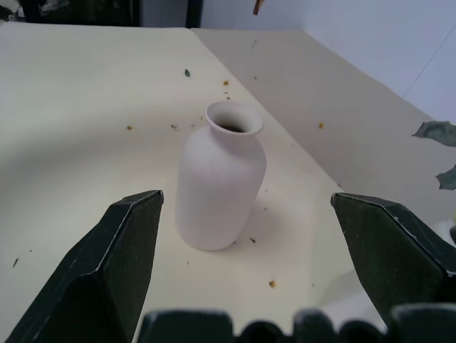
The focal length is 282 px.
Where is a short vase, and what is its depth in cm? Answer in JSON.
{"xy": [219, 186], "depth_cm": 23.0}
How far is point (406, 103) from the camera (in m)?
0.687
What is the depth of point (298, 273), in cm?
29.4
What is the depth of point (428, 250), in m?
0.062
